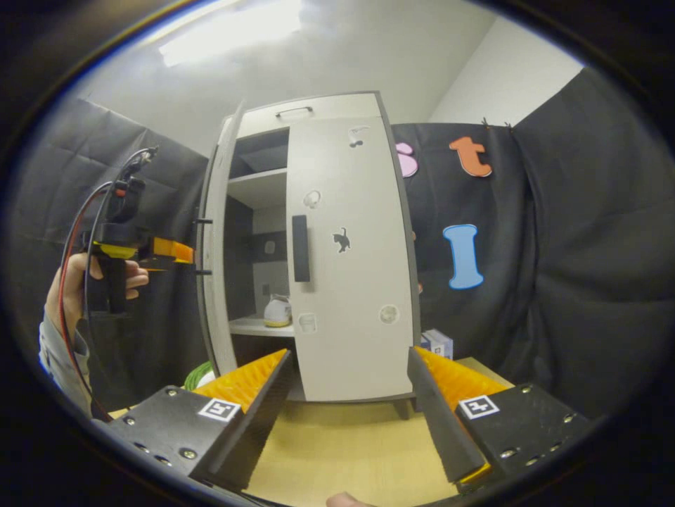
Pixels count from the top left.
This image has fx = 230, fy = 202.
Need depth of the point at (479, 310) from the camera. approx. 84.1 cm
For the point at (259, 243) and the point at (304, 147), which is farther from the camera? the point at (259, 243)
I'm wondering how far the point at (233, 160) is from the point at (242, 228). approx. 27.7 cm
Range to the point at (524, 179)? approx. 77.9 cm
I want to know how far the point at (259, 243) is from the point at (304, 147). approx. 44.7 cm
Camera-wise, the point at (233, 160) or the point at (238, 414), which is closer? the point at (238, 414)
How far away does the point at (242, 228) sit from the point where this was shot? approx. 74.9 cm
